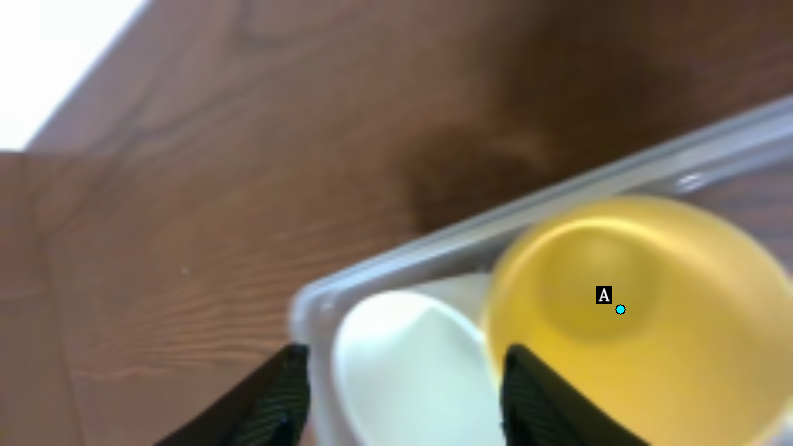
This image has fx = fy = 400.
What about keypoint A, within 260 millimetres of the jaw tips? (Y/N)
Y.

